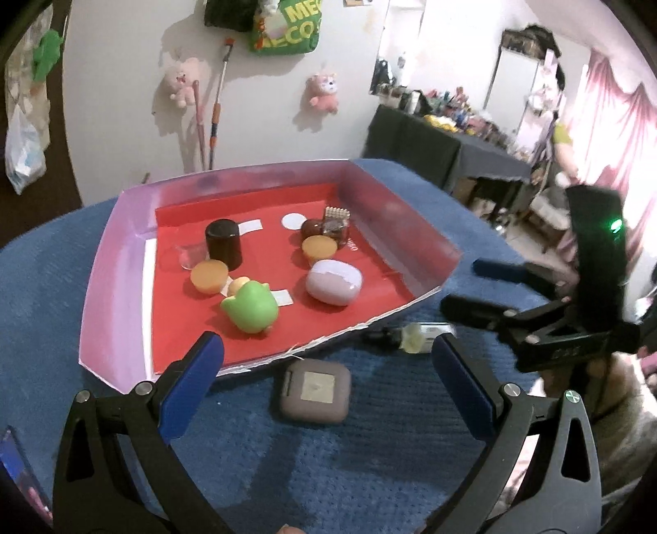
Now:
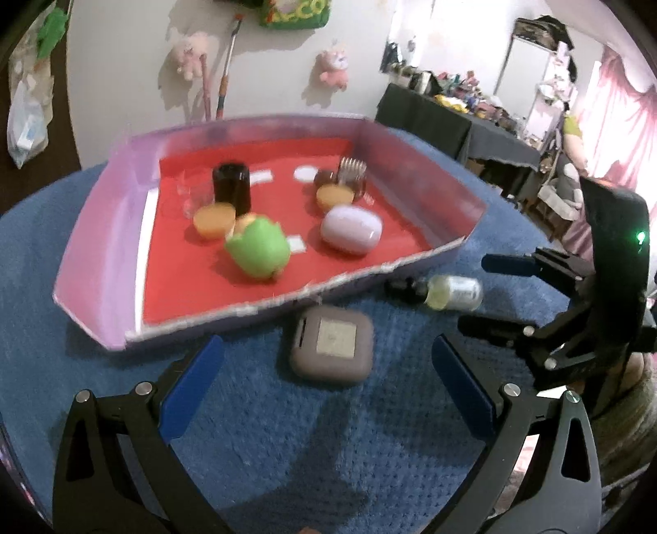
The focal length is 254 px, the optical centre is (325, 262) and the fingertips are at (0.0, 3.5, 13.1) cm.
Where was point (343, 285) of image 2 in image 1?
[323, 343]
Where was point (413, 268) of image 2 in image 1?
[389, 317]
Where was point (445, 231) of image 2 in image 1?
[424, 275]
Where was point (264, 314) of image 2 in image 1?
[257, 369]
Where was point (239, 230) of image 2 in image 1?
[232, 292]
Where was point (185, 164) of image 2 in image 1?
[179, 214]
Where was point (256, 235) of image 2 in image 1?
[248, 298]
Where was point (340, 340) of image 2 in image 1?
[321, 389]
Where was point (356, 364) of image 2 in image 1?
[335, 408]
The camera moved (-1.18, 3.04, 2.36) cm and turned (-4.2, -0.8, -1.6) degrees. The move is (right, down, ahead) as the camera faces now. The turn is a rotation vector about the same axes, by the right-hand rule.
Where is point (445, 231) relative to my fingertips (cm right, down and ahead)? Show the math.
Same point in image 1: (424, 275)
Lens distortion: too large to triangulate
Estimated depth ≈ 24.5 cm
Right of the camera ≈ 12.5 cm
Down from the camera ≈ -3.3 cm
Offset = (right, down, depth) - fingertips = (12.5, -3.3, 24.5) - (0.0, 3.5, 13.1) = (12.5, -6.8, 11.4) cm
Is that point where the fingertips would close? no
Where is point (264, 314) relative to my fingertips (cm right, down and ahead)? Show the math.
Same point in image 1: (257, 369)
Lens distortion: too large to triangulate
Estimated depth ≈ 14.1 cm
Right of the camera ≈ -3.5 cm
Down from the camera ≈ 3.0 cm
Offset = (right, down, depth) - fingertips = (-3.5, 3.0, 14.1) - (0.0, 3.5, 13.1) = (-3.5, -0.5, 1.0) cm
Is that point where the fingertips would close? maybe
